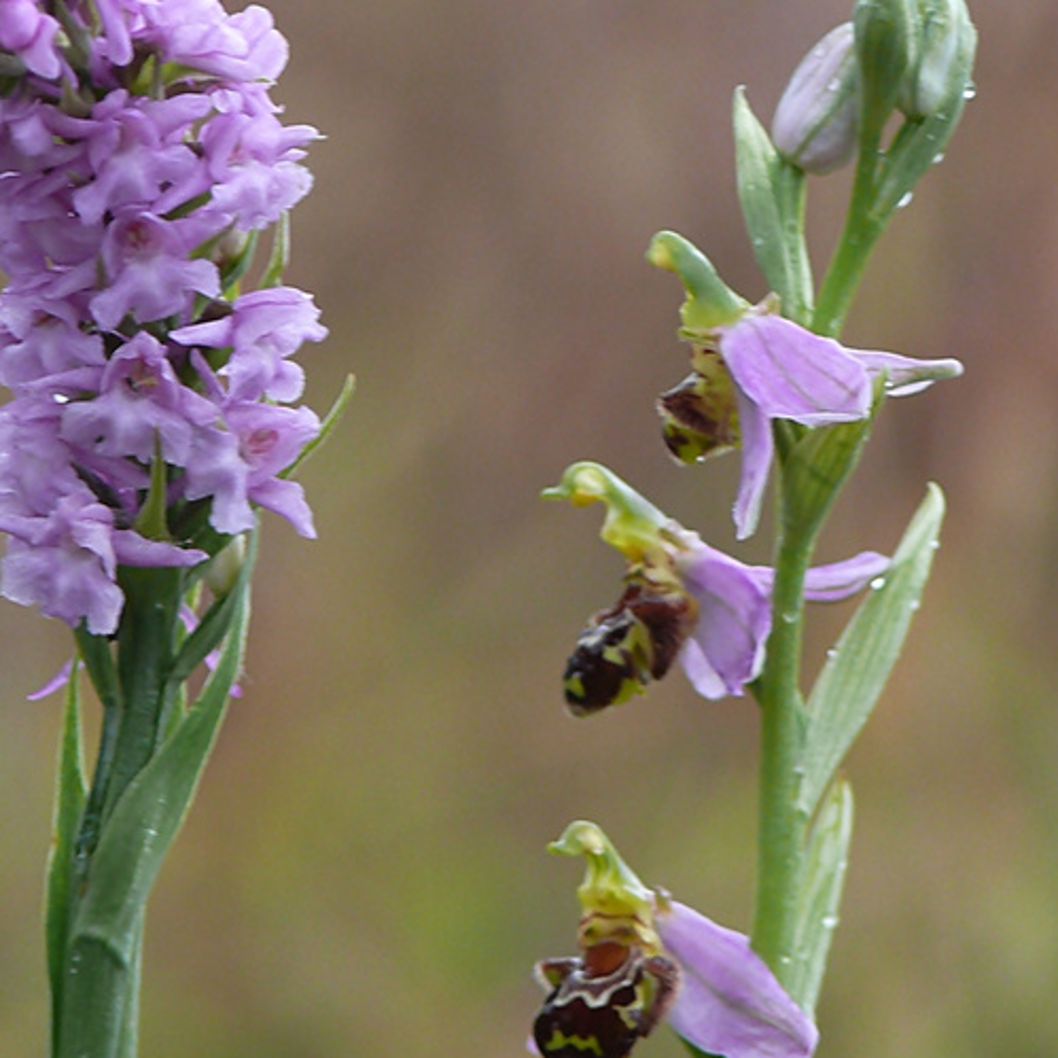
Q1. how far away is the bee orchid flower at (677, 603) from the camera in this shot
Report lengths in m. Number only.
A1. 0.278

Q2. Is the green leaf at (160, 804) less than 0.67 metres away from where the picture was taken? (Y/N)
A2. Y

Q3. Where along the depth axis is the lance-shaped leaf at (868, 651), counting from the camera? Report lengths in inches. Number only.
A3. 11.1

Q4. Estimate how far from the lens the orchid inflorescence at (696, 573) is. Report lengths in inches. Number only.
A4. 11.0

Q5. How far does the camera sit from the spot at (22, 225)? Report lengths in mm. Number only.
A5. 275

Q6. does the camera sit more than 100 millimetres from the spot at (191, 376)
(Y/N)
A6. Y

